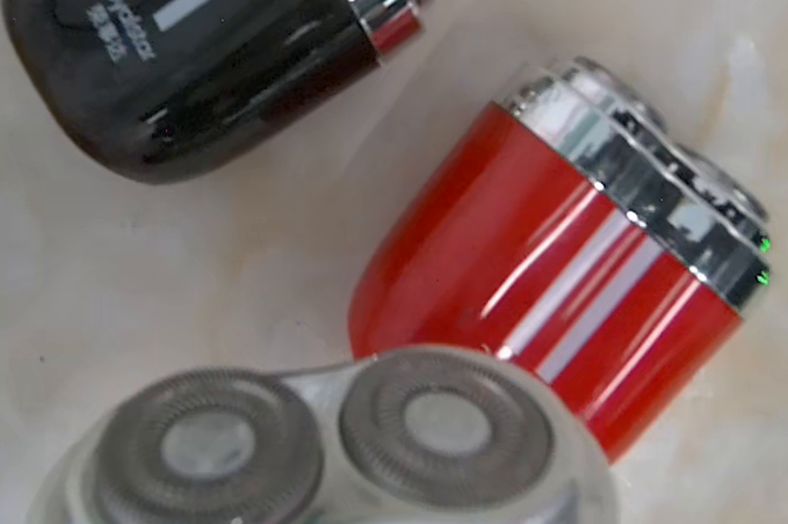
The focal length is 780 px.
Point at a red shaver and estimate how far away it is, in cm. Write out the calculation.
Location: (578, 249)
Edges: (434, 176), (693, 374)
Apparent span = √((693 − 434)² + (374 − 176)²) = 326 px
Real span ≈ 5.2 cm
Depth = focal length × real span / apparent span = 780 × 5.2 / 326 = 12.4 cm
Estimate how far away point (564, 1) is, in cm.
15.7
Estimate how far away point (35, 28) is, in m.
0.132
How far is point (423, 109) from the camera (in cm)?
15.9
